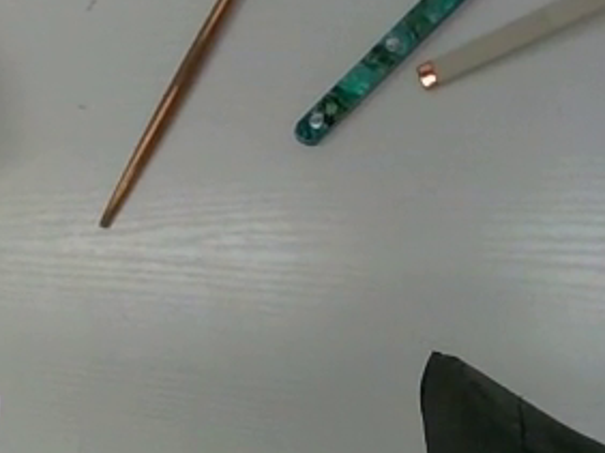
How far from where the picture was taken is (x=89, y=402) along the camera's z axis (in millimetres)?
401

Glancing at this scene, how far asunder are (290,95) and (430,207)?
0.266ft

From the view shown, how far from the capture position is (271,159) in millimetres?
389

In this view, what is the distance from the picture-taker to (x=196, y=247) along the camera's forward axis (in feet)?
1.294

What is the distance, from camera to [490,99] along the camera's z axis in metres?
0.370

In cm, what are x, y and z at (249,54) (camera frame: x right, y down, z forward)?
(-2.5, -7.9, 39.5)

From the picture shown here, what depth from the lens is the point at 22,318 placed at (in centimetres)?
41.2

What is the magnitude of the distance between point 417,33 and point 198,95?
104 mm

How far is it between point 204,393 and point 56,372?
77 millimetres

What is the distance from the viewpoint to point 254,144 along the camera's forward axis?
0.392m

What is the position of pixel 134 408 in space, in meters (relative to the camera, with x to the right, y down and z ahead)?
(-0.080, 0.087, 0.396)

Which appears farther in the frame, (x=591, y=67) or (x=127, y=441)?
(x=127, y=441)

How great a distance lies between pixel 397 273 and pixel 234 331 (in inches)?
3.10

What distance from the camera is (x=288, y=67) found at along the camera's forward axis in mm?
391

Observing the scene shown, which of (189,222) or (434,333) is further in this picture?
(189,222)

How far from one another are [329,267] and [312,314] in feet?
0.074

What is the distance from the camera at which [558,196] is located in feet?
1.185

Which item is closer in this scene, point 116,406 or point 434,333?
point 434,333

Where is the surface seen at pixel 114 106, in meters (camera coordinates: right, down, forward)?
(-0.091, -0.058, 0.409)

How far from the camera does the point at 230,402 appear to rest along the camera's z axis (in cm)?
38.6

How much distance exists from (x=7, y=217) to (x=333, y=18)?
0.615ft
